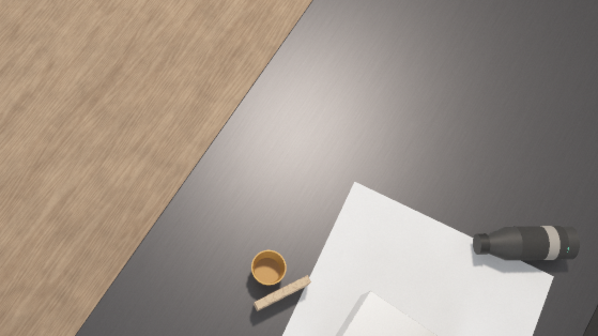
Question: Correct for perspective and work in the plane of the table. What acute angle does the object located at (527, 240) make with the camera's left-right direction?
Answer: around 3°

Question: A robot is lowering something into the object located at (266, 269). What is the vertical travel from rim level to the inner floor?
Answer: around 34 millimeters

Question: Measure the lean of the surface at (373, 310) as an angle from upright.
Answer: around 90°

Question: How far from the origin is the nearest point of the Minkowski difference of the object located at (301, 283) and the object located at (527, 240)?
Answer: around 243 millimeters

